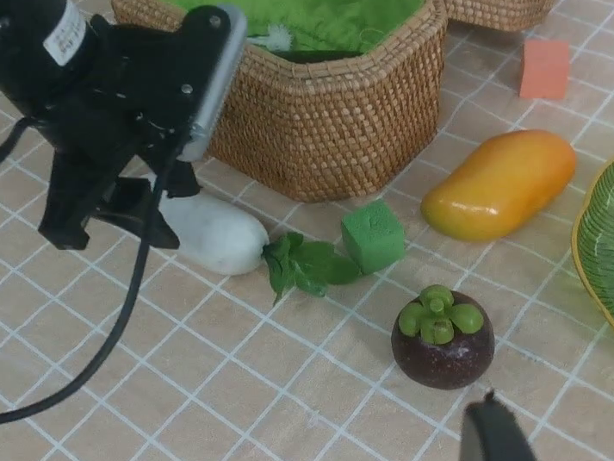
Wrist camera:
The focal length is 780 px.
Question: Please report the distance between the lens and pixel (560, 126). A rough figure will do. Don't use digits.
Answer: six hundred seventy-three millimetres

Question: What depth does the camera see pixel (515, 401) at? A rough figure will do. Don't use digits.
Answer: five hundred four millimetres

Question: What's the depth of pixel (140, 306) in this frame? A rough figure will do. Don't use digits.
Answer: five hundred seventy-five millimetres

